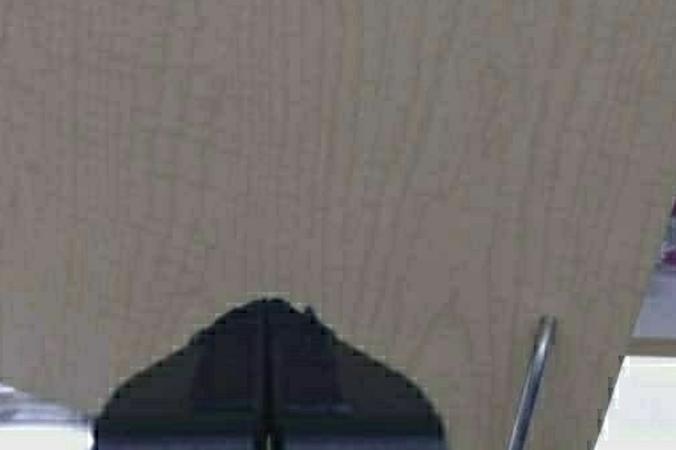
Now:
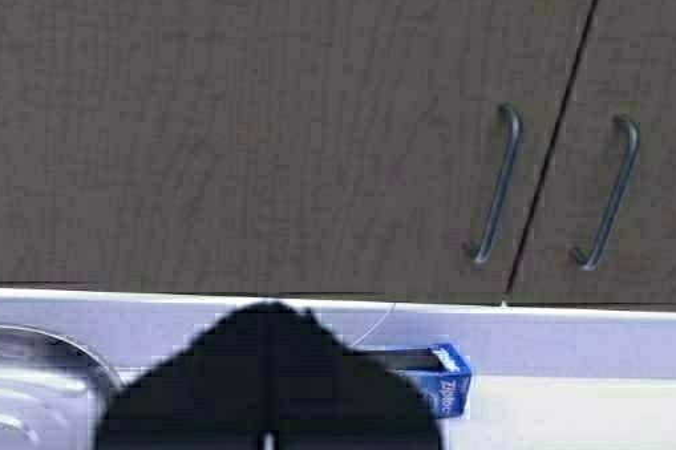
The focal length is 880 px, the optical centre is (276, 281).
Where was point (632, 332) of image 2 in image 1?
[650, 392]
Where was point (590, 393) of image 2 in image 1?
out of view
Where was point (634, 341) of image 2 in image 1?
[652, 401]
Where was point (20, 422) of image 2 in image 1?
out of view
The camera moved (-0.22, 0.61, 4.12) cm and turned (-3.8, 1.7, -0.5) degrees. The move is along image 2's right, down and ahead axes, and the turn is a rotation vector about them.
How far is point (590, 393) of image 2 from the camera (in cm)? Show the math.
Same point in image 1: out of view, so can't triangulate
Depth ≈ 106.0 cm
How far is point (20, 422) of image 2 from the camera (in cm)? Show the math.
Same point in image 1: out of view, so can't triangulate
Depth ≈ 86.2 cm
